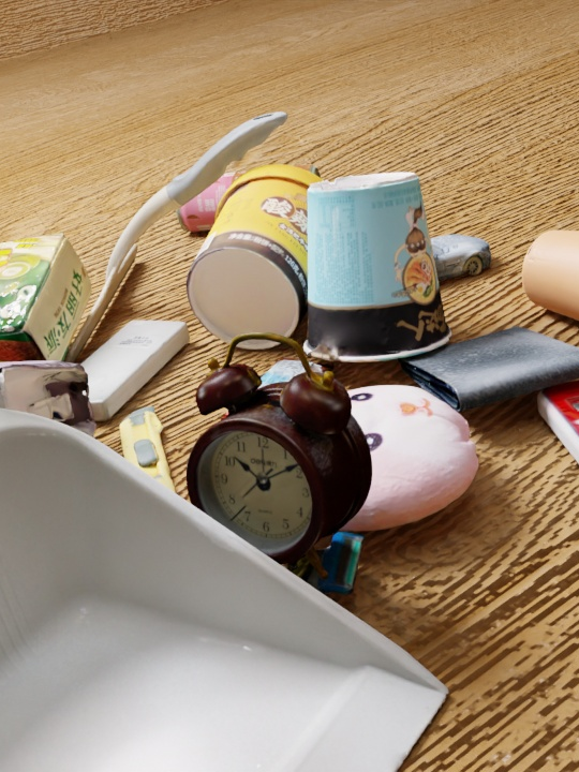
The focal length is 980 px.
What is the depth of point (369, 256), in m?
0.649
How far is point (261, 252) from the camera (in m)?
0.726
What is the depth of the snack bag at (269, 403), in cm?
67.4
